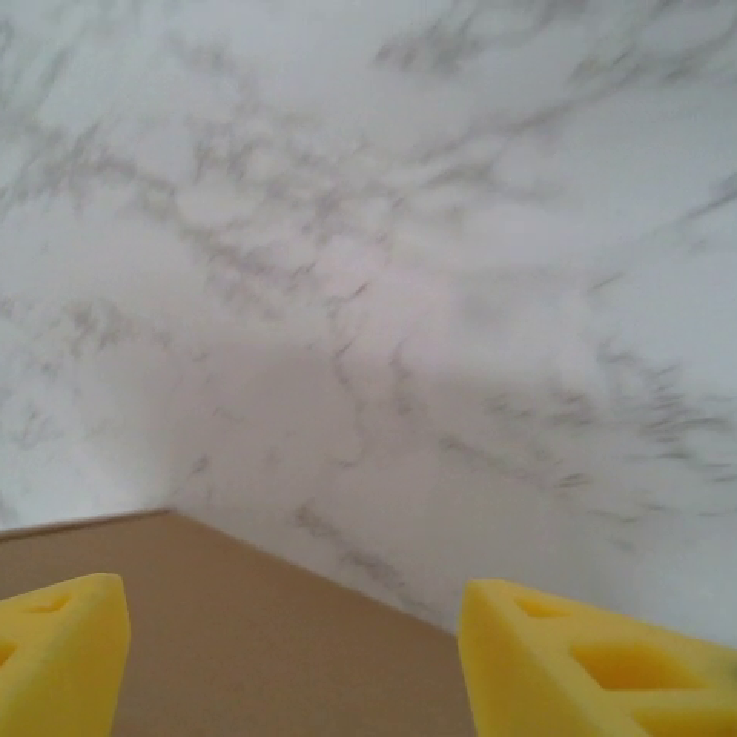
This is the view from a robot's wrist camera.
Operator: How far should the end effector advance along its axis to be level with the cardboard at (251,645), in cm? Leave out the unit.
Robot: 10.6
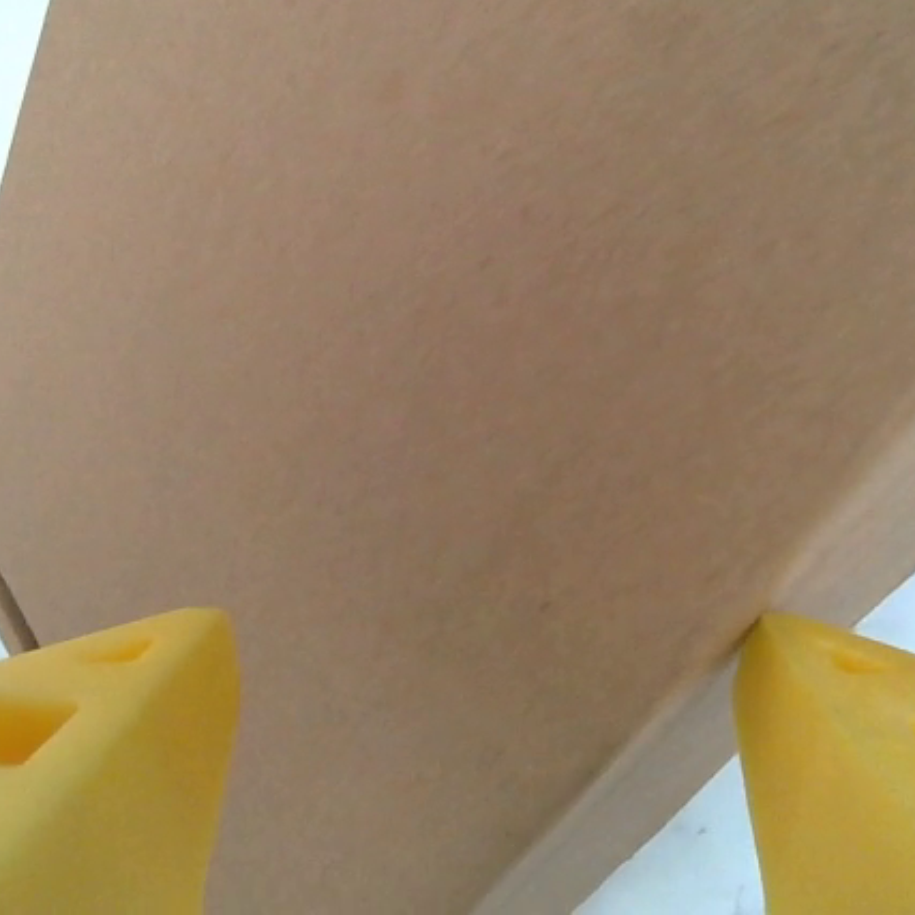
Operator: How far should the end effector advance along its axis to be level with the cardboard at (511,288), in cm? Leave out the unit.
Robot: 2.5
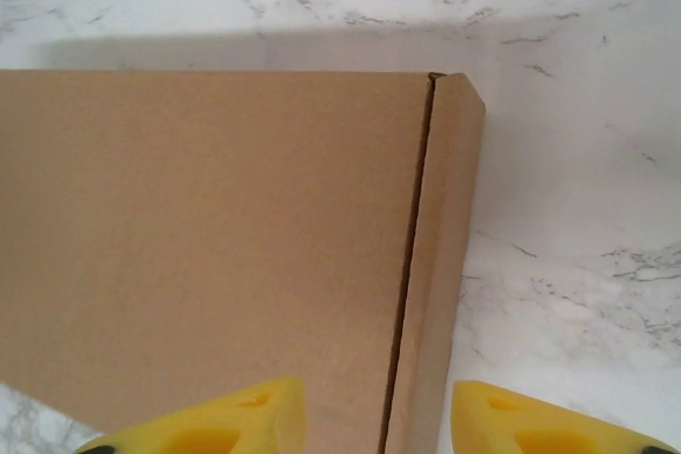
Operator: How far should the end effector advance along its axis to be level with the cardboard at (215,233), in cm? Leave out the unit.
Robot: 8.7
